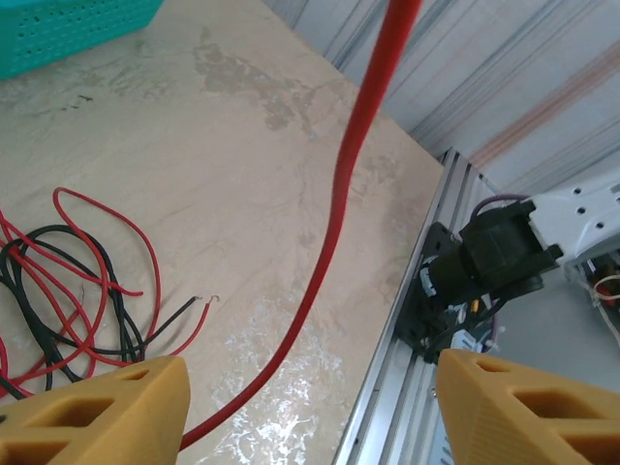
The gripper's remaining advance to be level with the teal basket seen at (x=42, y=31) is 26 cm.
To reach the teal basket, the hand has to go left.
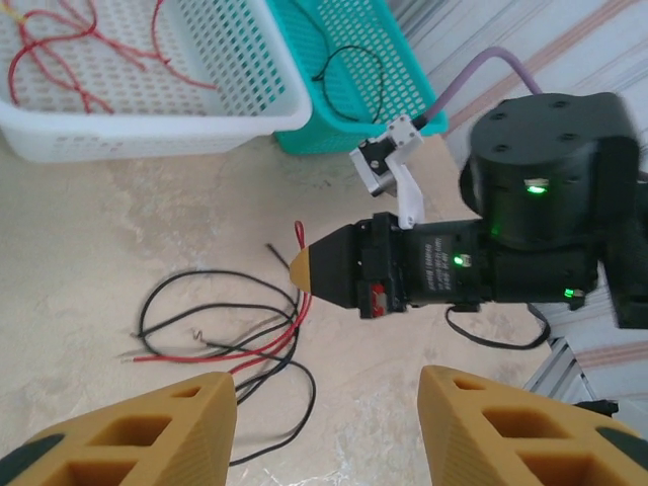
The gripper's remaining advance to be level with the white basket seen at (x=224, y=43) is 40 cm.
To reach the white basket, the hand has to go left.
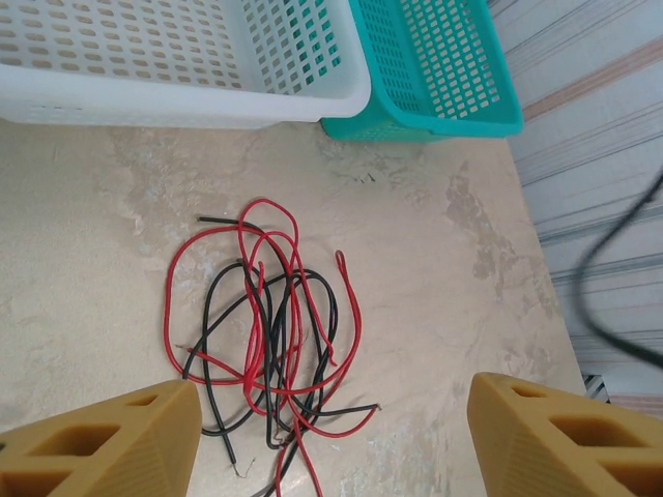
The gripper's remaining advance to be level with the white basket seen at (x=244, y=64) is 33 cm.
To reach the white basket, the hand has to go left.
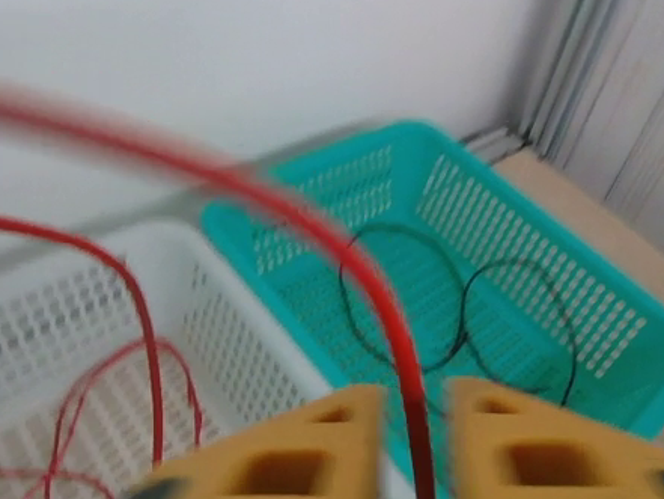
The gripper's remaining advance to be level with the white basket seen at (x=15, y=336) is 25 cm.
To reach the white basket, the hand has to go left.
